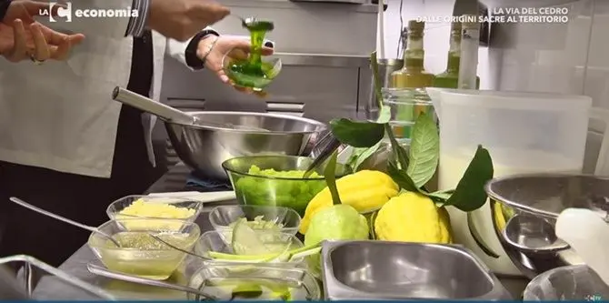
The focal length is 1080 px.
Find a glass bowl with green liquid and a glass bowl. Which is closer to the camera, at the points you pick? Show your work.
Glass bowl with green liquid: pixel (144, 246), depth: about 145.5 cm
Glass bowl: pixel (276, 185), depth: about 170.2 cm
Compare the depths: 145.5 < 170.2
Closer: glass bowl with green liquid
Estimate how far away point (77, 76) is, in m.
2.14
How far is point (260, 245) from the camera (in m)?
1.47
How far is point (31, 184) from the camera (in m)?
2.10
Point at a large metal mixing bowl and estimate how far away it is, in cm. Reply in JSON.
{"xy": [239, 138], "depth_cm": 202.3}
